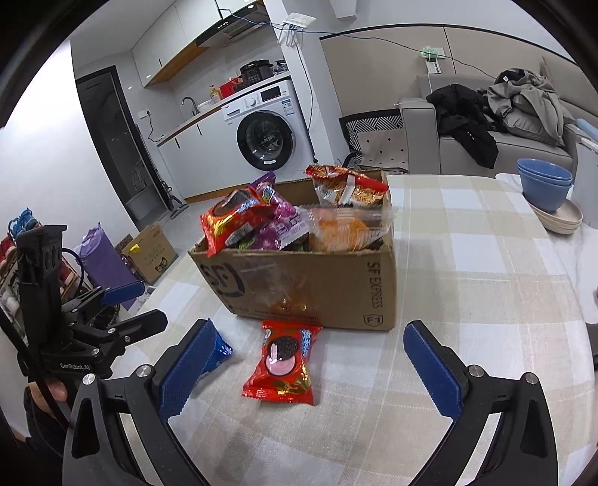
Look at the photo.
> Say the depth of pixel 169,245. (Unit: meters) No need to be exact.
Approx. 1.55 m.
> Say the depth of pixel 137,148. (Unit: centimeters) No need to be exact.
Approx. 218 cm.
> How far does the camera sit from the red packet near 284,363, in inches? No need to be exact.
Approx. 8 in.
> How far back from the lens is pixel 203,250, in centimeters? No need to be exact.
Approx. 25 cm.
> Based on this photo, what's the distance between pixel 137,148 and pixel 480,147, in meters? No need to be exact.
Approx. 3.67 m.
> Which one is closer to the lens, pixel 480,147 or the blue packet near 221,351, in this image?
The blue packet near 221,351.
